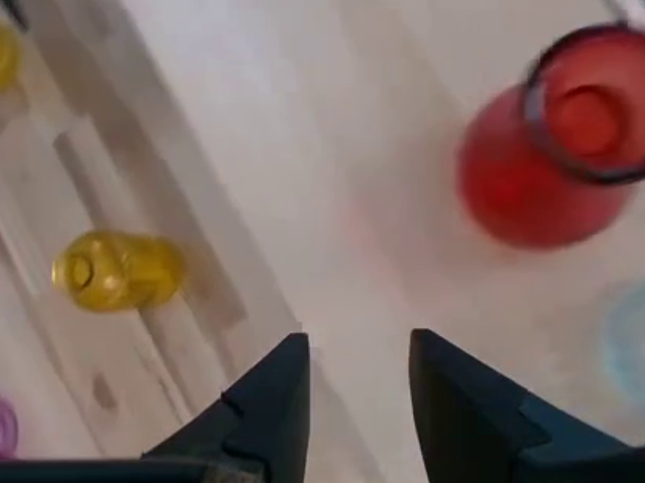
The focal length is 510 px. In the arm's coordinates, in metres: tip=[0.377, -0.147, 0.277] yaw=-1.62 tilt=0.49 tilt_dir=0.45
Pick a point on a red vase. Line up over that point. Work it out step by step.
Red vase: at (581, 130)
Spot straight below the gripper: (406, 325)
Offset right in the image ≈ 0.058 m
Offset up in the image ≈ 0.063 m
Image right, in the arm's axes = (cos(yaw), sin(yaw)) = (cos(-1.62), sin(-1.62)) = (-0.049, -0.999)
Image up, in the arm's axes = (-sin(yaw), cos(yaw)) = (0.999, -0.049)
Move = offset right · image right + offset up · image up = 0.058 · (-0.049, -0.999) + 0.063 · (0.999, -0.049) = (0.060, -0.061) m
Target = tip + move = (0.377, -0.147) + (0.060, -0.061) = (0.437, -0.208) m
Length of the move = √(0.060² + (-0.061)²) = 0.086 m
Already lined up (within 0.02 m)? 0.086 ≥ 0.02, so no
